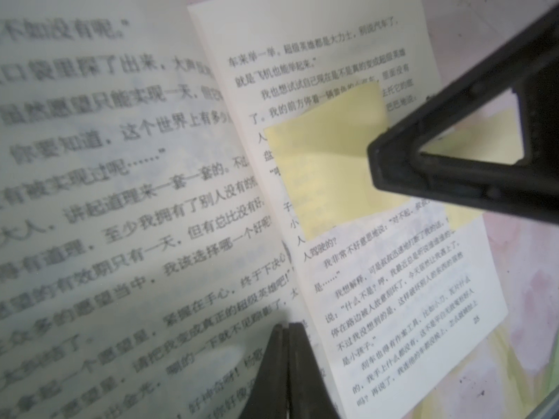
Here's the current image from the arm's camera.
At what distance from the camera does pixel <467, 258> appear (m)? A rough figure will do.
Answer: 0.14
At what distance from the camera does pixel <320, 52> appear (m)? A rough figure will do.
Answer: 0.11
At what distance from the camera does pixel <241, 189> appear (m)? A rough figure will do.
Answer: 0.09
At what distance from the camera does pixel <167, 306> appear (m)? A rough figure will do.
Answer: 0.08
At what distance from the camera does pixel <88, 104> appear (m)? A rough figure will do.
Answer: 0.07
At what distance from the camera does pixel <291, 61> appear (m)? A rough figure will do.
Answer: 0.10
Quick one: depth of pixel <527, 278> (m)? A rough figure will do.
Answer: 0.18
